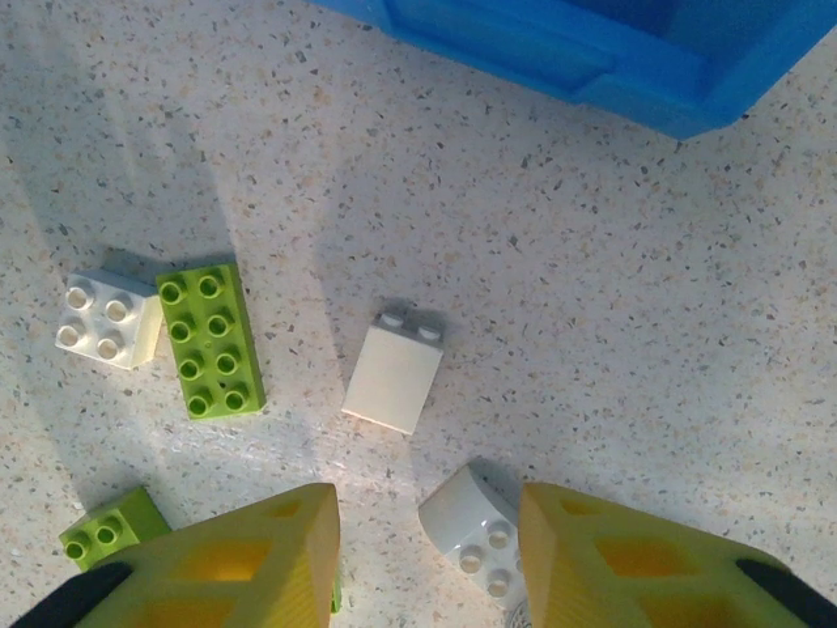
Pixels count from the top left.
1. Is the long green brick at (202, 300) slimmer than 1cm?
no
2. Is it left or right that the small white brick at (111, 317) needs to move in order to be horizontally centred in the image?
right
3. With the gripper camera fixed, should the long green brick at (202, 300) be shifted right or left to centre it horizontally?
right
